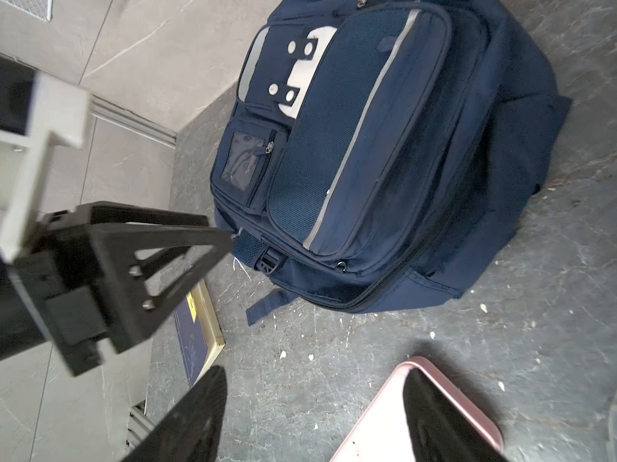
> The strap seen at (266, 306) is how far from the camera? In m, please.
~0.394 m
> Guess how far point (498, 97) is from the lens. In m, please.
~0.190 m
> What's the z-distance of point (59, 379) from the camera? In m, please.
~0.605 m
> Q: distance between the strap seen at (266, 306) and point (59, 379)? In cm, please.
~58.1 cm
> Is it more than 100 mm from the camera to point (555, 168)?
yes
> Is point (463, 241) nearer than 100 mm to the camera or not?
no
